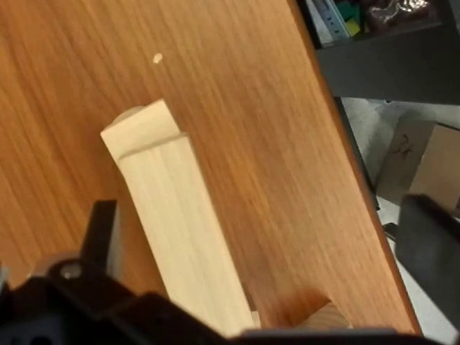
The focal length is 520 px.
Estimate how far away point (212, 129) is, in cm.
27.6
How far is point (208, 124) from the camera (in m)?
0.28
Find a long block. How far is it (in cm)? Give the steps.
Pixel: (187, 236)
Endpoints: (153, 255), (221, 229)
Size in the image = √((221 - 153)² + (255 - 229)²) = 73 px
Actual size ≈ 2.9 cm
Depth = focal length × actual size / size in the image = 520 × 2.9 / 73 = 20.7 cm
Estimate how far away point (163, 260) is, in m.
0.21
